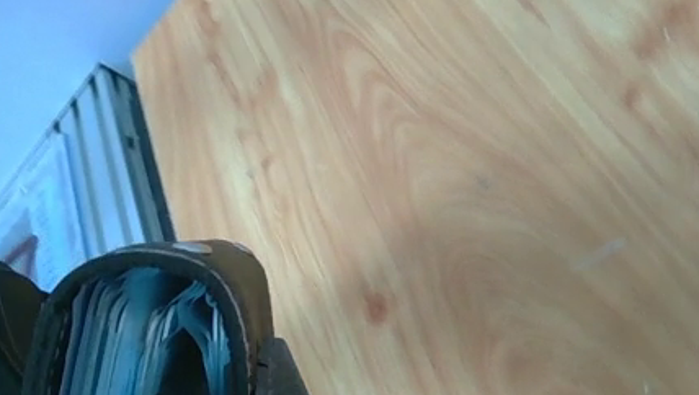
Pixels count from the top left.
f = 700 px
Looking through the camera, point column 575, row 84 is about thirty-one centimetres away.
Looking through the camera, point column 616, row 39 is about thirty-one centimetres away.
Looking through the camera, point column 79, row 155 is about fifty-nine centimetres away.
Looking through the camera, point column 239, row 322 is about ten centimetres away.
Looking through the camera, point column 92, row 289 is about ten centimetres away.
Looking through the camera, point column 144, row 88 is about fifty-six centimetres away.
